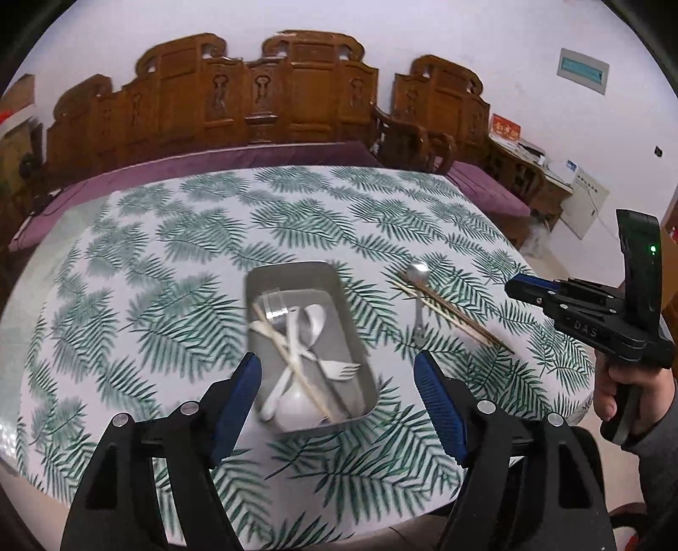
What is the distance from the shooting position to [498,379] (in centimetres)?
31.4

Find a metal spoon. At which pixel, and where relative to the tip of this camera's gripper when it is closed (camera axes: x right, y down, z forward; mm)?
[417,276], offset (128, -55, 281)

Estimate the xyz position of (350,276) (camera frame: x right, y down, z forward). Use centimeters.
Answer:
(1.9, -1.9, 41.4)

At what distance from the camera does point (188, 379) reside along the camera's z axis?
264 millimetres

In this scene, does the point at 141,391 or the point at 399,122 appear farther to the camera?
the point at 399,122

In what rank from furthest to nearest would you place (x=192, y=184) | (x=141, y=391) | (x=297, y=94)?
(x=297, y=94) → (x=192, y=184) → (x=141, y=391)

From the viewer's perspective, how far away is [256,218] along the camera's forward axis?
49.3 centimetres

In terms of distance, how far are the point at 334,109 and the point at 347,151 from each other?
261 mm

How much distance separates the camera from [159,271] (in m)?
0.37

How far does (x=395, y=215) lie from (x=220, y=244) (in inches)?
14.74

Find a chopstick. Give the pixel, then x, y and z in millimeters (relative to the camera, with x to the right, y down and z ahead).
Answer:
[301, 379], at (-41, 101, 277)

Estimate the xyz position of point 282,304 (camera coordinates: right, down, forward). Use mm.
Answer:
(-77, 22, 354)

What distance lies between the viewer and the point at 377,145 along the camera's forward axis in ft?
3.73

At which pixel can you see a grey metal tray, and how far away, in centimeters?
(343, 305), 33.7 centimeters

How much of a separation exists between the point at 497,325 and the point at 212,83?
1.49 m

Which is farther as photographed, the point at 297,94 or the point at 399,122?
the point at 297,94

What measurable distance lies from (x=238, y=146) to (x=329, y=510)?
1.41m

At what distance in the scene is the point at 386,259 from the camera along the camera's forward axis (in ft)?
1.49

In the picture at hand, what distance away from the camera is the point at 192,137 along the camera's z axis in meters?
1.00

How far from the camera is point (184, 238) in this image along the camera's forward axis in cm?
43.0
